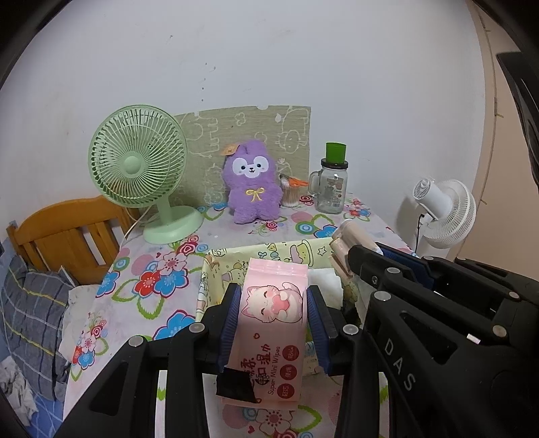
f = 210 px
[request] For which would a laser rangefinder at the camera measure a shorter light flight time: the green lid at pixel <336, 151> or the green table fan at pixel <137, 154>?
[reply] the green table fan
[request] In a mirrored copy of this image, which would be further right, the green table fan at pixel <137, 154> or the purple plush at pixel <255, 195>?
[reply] the green table fan
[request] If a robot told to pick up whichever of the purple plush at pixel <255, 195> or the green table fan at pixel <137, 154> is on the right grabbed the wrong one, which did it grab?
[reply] the green table fan
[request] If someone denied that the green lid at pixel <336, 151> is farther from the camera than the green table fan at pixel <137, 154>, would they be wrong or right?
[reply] wrong
